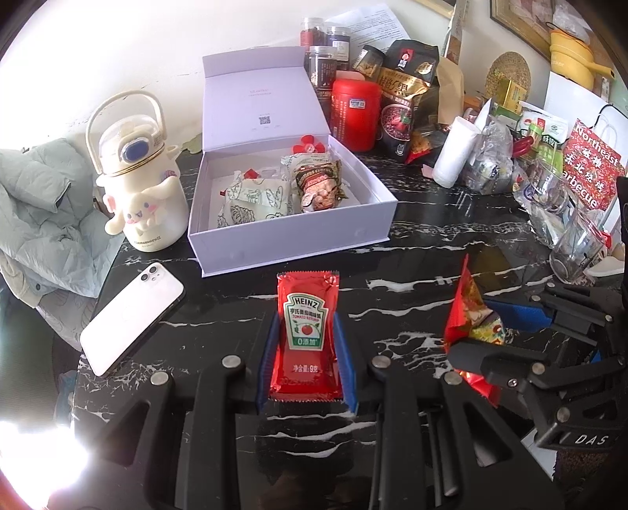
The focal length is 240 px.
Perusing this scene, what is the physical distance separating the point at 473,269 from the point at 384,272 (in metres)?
0.129

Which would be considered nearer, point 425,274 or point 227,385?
point 227,385

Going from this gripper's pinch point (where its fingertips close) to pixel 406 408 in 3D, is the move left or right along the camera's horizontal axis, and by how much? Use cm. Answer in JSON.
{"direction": "right", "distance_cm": 2.9}

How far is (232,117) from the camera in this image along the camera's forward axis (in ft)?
1.220

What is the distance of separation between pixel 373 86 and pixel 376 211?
32.0cm

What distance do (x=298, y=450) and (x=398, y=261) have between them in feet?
0.723

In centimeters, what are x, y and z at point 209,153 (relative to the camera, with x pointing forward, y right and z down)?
(35.6, -16.2, -16.4)

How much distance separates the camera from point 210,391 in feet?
0.201

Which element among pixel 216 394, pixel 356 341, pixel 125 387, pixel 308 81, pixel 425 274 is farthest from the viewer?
pixel 308 81

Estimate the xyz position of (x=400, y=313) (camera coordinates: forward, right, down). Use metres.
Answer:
(0.219, 0.092, 0.061)

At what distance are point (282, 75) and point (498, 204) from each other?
0.529 m

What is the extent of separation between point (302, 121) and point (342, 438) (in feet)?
1.484

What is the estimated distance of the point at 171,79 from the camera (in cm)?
46.1

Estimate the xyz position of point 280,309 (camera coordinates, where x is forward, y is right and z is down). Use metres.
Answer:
(0.128, -0.014, 0.032)

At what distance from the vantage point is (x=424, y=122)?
1.545 ft

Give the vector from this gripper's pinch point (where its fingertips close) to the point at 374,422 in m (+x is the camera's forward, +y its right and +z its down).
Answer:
(0.018, 0.053, 0.099)

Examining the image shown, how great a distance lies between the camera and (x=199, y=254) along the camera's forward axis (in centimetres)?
22.4

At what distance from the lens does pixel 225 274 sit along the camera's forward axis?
25.0 centimetres

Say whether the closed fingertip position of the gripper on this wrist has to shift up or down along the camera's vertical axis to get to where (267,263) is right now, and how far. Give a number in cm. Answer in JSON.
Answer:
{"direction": "up", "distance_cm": 2.2}

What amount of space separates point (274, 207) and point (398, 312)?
174mm

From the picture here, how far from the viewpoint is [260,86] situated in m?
0.400

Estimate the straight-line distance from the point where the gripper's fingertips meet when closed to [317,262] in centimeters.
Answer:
13.6

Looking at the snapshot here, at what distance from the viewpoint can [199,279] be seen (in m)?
0.245

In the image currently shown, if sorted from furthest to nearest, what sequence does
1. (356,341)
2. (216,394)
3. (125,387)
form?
(125,387) > (356,341) > (216,394)

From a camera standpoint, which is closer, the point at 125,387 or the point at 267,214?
the point at 125,387

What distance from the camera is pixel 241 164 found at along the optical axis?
38.9 cm
